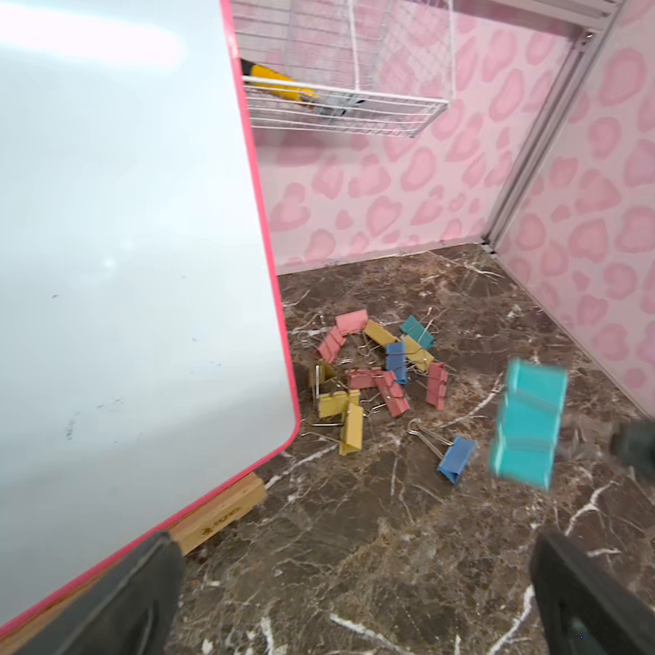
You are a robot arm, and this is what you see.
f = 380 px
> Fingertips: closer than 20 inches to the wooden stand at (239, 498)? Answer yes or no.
Yes
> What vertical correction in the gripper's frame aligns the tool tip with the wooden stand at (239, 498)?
6.6 inches down
